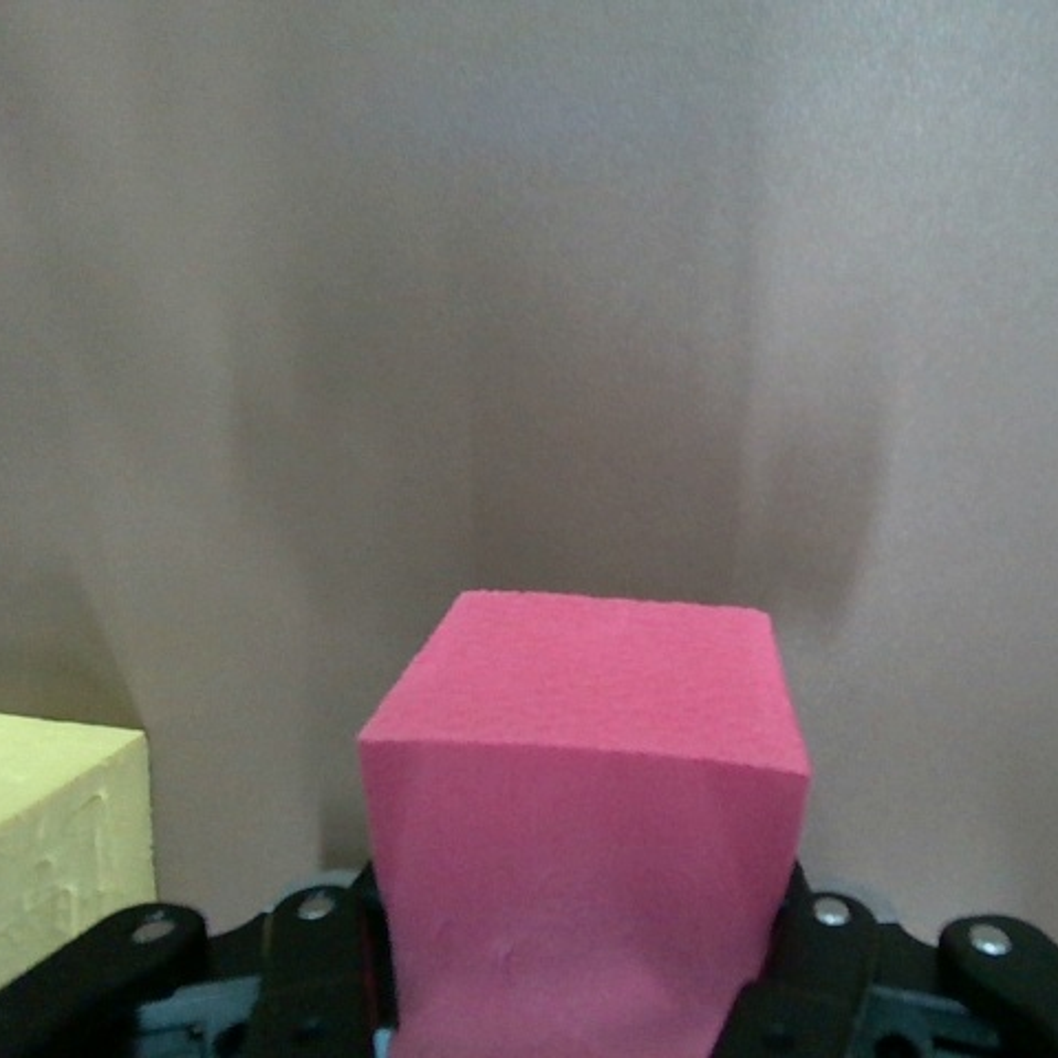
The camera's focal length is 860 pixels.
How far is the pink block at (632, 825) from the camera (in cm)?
11.3
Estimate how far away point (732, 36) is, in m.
0.174
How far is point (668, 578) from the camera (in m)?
0.197
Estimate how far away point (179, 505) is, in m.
0.206
